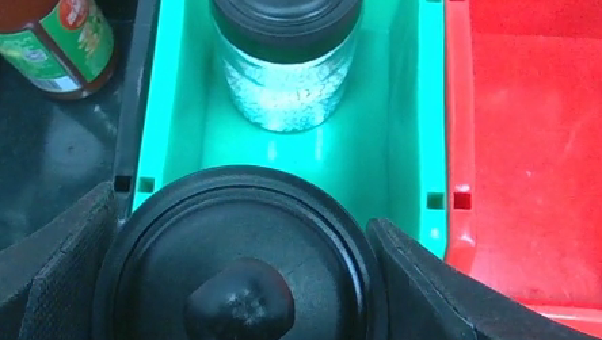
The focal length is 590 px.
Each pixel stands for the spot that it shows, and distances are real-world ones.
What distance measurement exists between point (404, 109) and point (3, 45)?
0.599ft

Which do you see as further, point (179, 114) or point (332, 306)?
point (179, 114)

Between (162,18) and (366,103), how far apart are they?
12.3cm

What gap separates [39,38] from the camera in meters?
0.250

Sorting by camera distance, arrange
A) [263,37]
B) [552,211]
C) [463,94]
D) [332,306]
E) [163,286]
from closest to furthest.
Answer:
1. [332,306]
2. [163,286]
3. [263,37]
4. [463,94]
5. [552,211]

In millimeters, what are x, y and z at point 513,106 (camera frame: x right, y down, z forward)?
(111, -34, 317)

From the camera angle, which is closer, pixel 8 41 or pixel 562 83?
pixel 8 41

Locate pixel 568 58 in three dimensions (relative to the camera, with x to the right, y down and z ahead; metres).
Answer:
(0.143, -0.060, 0.323)

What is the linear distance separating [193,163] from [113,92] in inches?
2.98

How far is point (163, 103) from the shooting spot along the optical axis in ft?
0.775

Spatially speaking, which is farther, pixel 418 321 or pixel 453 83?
pixel 453 83

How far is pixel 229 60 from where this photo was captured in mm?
252

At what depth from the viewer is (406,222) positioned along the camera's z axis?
250 mm

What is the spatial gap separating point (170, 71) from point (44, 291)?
0.167 meters

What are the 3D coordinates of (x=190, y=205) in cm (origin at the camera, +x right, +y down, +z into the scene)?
(-2.3, 0.7, 12.2)

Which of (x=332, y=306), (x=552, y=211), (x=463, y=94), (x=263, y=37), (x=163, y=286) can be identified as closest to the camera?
(x=332, y=306)

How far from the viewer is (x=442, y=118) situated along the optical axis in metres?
0.237

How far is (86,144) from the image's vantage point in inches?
12.32

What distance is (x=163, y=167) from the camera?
230 mm

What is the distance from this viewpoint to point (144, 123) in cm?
23.9

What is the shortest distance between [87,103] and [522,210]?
238 millimetres

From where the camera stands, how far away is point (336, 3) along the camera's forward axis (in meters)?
0.212

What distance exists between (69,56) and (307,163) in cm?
13.1
